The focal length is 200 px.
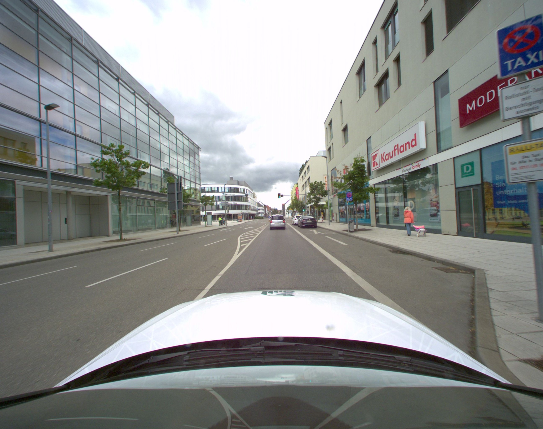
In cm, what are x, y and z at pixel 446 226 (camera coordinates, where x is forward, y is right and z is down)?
(1018, 857, 68)

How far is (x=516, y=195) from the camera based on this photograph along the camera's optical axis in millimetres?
7182

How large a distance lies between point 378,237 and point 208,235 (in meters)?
12.7

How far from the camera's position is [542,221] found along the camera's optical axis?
650cm

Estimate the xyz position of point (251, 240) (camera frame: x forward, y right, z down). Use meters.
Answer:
(11.85, -1.39, 1.57)

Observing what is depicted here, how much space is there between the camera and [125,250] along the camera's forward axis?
1100 cm

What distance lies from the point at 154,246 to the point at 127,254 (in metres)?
2.20

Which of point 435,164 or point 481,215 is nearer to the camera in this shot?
point 481,215

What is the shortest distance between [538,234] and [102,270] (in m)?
13.8

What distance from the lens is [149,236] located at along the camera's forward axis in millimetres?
18035

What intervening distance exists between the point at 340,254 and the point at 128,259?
813 centimetres

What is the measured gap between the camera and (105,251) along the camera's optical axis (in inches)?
442

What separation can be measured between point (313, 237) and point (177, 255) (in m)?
7.97

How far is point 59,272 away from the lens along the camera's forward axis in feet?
21.1

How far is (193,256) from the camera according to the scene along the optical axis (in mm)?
7808

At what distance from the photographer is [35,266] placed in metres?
7.66

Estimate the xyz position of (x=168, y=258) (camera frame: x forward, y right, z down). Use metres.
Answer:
(7.74, -4.08, 1.68)

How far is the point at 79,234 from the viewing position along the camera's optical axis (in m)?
18.7

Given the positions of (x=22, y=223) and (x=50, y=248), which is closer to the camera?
(x=50, y=248)

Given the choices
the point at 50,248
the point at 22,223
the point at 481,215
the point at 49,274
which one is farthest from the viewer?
the point at 22,223

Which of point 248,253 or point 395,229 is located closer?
point 248,253

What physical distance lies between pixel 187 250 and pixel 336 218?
23.6 meters

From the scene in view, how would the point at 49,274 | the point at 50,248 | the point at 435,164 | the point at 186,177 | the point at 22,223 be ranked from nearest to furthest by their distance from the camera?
the point at 49,274 < the point at 435,164 < the point at 50,248 < the point at 22,223 < the point at 186,177
